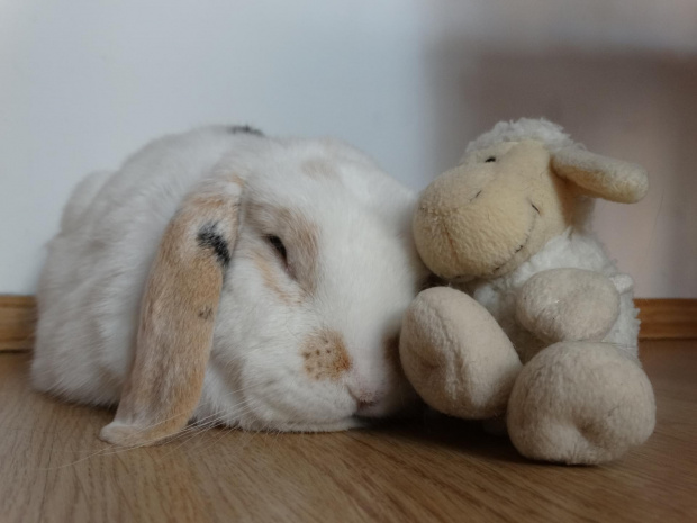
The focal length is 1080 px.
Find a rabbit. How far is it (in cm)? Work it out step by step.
Location: (231, 288)
Endpoints: (38, 312), (423, 264)
Span in pixels = sqrt((423 - 38)^2 + (312 - 264)^2) = 388 px
Physical span ≈ 16.8 cm
Distance from the camera = focal length * physical span / span in pixels = 1080 * 16.8 / 388 = 46.8 cm
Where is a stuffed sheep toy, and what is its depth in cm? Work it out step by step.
Location: (528, 298)
Endpoints: (498, 126), (559, 460)
Span in pixels = sqrt((559 - 498)^2 + (460 - 126)^2) = 340 px
Physical span ≈ 13.3 cm
Distance from the camera = focal length * physical span / span in pixels = 1080 * 13.3 / 340 = 42.2 cm
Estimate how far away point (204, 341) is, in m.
0.453
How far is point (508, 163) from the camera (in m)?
0.449
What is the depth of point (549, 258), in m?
0.446
